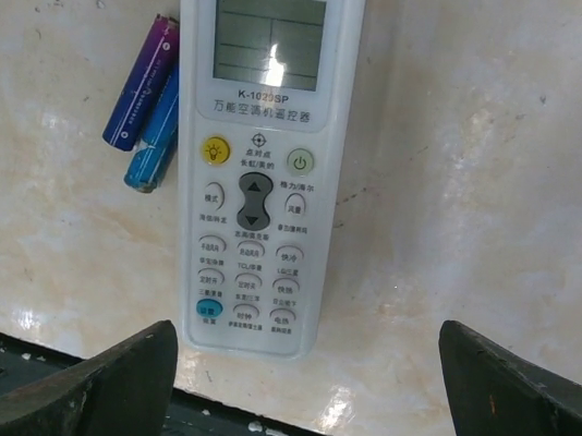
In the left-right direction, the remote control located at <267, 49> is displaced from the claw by 10 mm left.
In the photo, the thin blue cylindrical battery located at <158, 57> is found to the left of the gripper.
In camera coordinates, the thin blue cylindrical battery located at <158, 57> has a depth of 141 mm.
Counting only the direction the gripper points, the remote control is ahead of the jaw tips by 46 mm.
